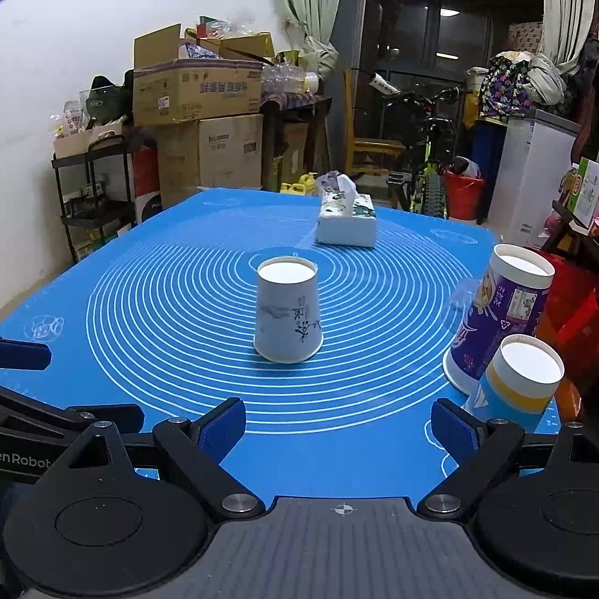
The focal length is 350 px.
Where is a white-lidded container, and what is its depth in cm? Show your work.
Pixel: (289, 335)
Edge pixels: (288, 256), (288, 363)
Apparent size = 363 - 256 = 107 px
Actual size ≈ 9.8 cm
Depth = focal length × actual size / apparent size = 350 × 9.8 / 107 = 32.1 cm
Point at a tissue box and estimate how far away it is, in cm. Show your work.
Pixel: (340, 225)
Edge pixels: (318, 217), (376, 221)
Apparent size = √((376 - 318)² + (221 - 217)²) = 58 px
Actual size ≈ 8.9 cm
Depth = focal length × actual size / apparent size = 350 × 8.9 / 58 = 53.7 cm
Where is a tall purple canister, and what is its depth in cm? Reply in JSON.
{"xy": [509, 300], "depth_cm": 24.8}
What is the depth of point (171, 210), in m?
0.646
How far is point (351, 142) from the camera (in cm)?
200.1
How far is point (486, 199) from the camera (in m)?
2.049
